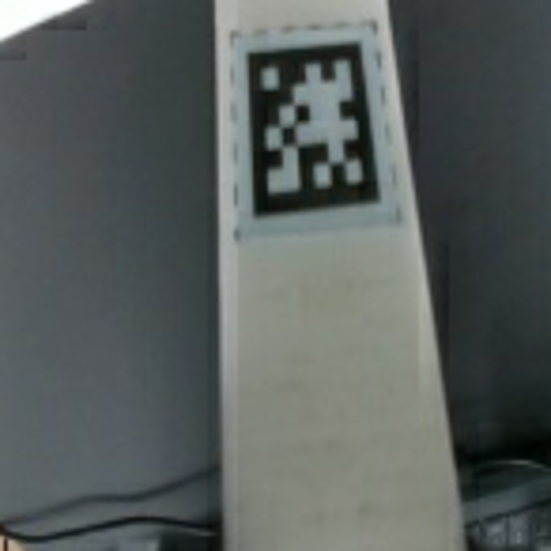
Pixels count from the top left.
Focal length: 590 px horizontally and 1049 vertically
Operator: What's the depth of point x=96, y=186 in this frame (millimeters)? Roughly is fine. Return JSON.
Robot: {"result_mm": 300}
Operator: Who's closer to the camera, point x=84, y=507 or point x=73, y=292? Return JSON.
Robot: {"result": "point x=73, y=292"}
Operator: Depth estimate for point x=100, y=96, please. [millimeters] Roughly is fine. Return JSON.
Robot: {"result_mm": 273}
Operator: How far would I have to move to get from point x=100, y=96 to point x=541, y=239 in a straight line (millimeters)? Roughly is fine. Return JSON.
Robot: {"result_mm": 243}
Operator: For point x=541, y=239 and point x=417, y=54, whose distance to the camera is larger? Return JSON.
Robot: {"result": "point x=541, y=239"}
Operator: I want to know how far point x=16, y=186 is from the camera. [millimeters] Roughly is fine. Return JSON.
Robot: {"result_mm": 298}
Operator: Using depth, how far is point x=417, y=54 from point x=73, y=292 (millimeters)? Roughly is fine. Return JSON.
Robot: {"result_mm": 199}
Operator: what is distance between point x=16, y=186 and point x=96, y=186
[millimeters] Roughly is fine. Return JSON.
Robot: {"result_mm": 37}
